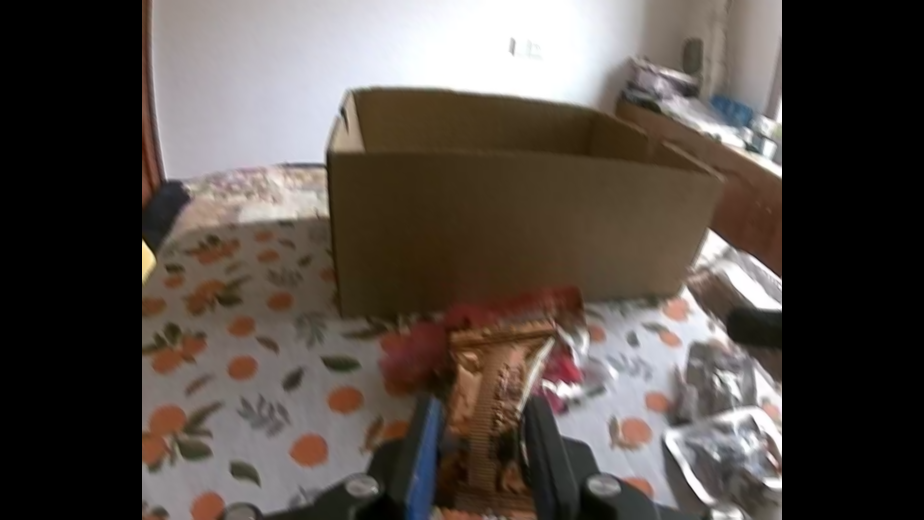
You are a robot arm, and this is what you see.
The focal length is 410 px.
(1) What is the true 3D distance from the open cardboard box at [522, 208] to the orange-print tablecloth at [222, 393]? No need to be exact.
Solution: About 22 cm.
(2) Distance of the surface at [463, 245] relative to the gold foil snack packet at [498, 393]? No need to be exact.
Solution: About 16 cm.
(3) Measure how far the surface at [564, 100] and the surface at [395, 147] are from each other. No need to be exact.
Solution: About 192 cm.
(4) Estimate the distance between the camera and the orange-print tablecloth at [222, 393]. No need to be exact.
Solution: About 21 cm.
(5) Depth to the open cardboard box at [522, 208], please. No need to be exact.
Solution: About 26 cm.
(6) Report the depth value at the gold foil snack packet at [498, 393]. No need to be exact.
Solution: About 12 cm.
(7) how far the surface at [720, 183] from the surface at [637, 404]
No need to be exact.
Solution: About 20 cm.
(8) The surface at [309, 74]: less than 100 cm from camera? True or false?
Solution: False.
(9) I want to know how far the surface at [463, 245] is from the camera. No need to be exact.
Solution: About 27 cm.
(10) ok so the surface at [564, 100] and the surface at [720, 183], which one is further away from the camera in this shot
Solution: The surface at [564, 100].
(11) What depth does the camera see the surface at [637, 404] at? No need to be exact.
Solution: About 24 cm.
